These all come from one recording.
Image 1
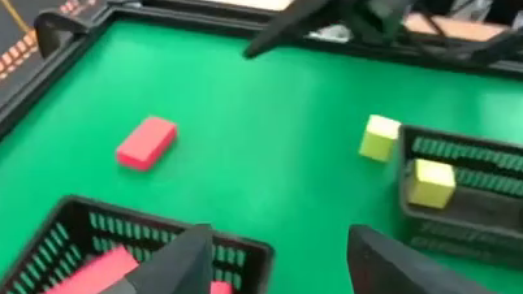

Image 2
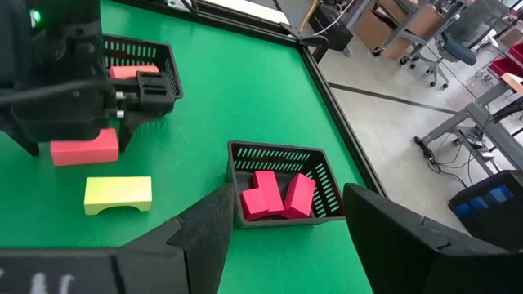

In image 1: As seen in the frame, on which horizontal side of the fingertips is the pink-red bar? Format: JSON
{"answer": "left"}

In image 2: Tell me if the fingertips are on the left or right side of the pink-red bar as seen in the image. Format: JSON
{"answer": "right"}

